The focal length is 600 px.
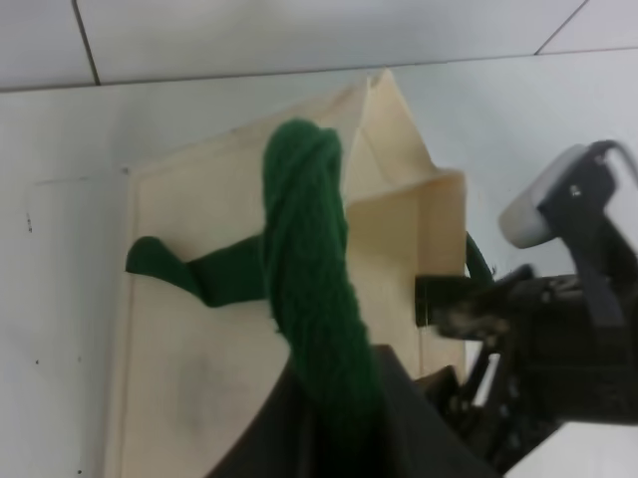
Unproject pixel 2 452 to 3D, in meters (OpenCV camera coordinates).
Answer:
(-0.222, 0.145, 0.419)

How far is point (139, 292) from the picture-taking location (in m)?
0.458

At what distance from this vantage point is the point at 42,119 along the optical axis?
1.548ft

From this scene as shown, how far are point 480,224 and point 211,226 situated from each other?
0.233m

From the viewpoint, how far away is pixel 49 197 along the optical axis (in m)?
0.461

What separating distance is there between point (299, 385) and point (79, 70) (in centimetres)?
42.7

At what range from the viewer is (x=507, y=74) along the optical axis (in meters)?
0.564

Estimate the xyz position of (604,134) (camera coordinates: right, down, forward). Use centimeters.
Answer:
(26.2, -10.1, 57.0)

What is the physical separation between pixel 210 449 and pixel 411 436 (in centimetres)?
38.3

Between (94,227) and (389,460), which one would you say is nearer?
(389,460)

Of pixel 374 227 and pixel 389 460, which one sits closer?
pixel 389 460

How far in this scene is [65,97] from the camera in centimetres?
47.9

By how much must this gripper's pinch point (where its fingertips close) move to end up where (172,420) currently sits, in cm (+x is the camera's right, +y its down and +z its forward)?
(-11.3, 9.9, 31.7)

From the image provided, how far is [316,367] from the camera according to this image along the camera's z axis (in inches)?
3.70

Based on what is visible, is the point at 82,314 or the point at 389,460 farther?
the point at 82,314

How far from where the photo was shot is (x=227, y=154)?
0.450 m

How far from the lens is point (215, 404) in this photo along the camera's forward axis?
1.453ft

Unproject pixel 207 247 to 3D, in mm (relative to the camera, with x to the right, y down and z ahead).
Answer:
(-84, 3, 438)

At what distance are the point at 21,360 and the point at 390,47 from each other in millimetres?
374

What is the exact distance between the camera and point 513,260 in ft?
1.717

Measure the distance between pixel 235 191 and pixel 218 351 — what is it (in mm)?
118

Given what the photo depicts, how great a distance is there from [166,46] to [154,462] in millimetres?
300

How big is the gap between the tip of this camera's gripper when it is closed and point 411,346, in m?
0.333

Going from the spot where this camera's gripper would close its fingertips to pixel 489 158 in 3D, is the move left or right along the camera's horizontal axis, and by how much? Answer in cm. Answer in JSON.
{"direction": "right", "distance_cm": 14.4}

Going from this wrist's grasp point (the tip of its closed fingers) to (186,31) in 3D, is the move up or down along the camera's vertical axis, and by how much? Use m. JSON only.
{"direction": "up", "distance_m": 0.181}
